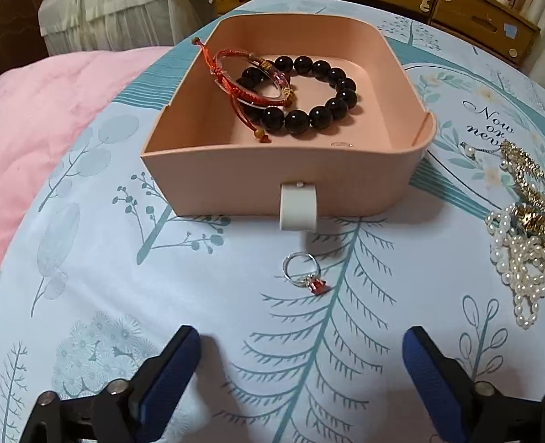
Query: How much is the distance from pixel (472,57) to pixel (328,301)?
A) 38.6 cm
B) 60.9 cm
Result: A
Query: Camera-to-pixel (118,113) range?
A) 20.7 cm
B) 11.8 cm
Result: A
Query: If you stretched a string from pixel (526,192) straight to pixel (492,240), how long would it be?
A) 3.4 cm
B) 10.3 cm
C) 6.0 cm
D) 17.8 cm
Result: C
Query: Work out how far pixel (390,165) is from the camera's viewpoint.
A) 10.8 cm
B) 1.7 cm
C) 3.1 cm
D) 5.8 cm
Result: A
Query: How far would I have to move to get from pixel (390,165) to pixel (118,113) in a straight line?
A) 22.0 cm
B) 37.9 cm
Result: A
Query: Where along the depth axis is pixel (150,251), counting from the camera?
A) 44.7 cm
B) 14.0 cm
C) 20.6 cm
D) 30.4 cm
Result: B
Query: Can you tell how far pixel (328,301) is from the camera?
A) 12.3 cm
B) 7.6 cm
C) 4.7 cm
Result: A
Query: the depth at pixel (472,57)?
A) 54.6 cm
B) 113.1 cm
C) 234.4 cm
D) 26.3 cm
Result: D
